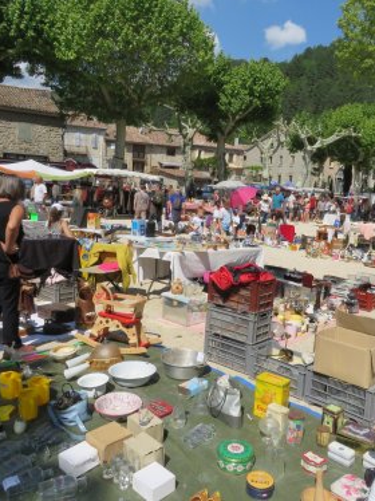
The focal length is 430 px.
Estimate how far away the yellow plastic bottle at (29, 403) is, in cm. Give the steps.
Edges: (27, 388), (27, 422)
Real size ≈ 28.9 cm
Apparent size = 422 - 388 = 34 px
Depth = focal length · real size / apparent size = 430 · 28.9 / 34 = 365.5 cm
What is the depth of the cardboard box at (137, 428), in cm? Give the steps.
Edges: (126, 419), (164, 430)
Real size ≈ 30.5 cm
Apparent size = √((164 - 126)² + (430 - 419)²) = 40 px
Depth = focal length · real size / apparent size = 430 · 30.5 / 40 = 327.9 cm
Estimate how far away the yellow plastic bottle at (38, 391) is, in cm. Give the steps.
Edges: (38, 375), (38, 406)
Real size ≈ 27.9 cm
Apparent size = 406 - 375 = 31 px
Depth = focal length · real size / apparent size = 430 · 27.9 / 31 = 387.0 cm
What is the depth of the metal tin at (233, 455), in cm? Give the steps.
Edges: (217, 457), (255, 457)
Real size ≈ 28.3 cm
Apparent size = 255 - 217 = 38 px
Depth = focal length · real size / apparent size = 430 · 28.3 / 38 = 320.2 cm
